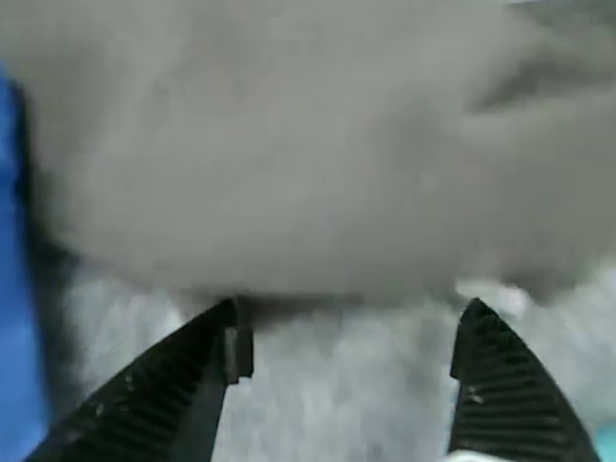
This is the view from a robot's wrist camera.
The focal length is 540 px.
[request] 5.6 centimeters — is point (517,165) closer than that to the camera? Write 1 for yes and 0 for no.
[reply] 0
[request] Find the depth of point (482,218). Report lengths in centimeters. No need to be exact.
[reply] 13
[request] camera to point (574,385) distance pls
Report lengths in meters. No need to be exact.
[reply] 0.15
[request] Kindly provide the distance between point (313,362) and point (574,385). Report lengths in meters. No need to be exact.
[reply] 0.07
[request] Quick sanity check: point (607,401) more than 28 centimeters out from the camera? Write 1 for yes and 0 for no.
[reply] 0
